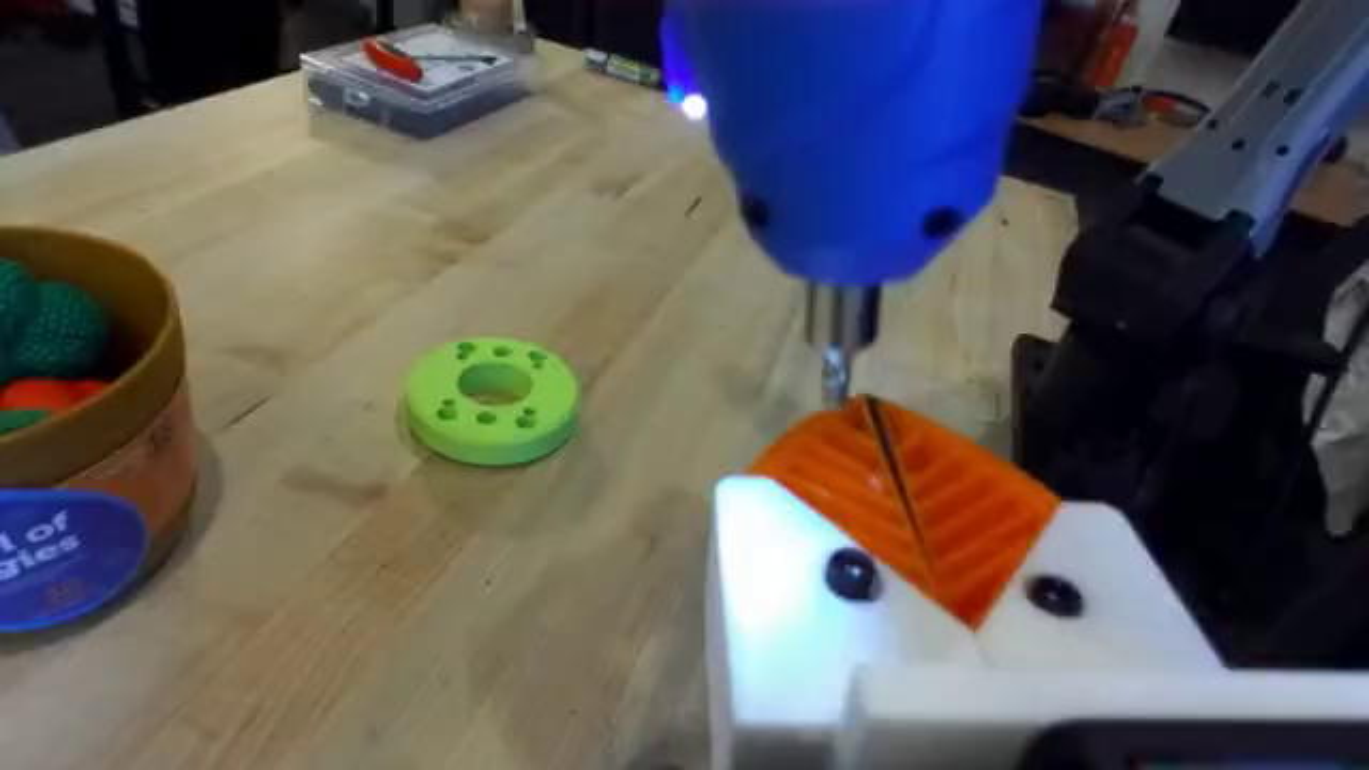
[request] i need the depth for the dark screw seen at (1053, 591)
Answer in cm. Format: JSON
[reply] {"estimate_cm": 10.7}
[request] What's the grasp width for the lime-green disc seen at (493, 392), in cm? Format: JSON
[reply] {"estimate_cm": 8.4}
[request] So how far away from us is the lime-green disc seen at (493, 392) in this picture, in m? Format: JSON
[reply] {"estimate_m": 0.424}
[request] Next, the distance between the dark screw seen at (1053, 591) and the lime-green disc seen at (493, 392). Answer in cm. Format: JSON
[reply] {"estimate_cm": 35.3}
